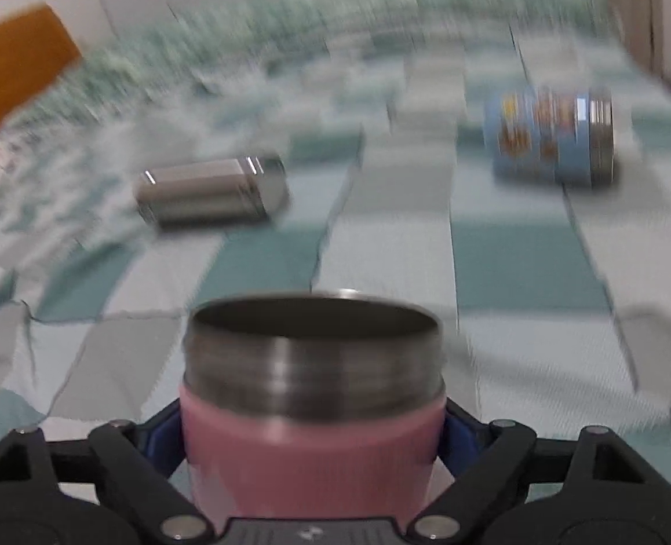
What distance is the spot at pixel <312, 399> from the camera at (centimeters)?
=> 9.3 cm
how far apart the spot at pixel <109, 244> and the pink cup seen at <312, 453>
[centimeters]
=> 41.0 cm
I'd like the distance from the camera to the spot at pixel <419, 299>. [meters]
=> 0.272 m
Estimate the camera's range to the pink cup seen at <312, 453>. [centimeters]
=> 9.2 cm
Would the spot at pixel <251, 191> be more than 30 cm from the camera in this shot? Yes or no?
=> yes
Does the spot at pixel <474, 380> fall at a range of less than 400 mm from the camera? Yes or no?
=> yes
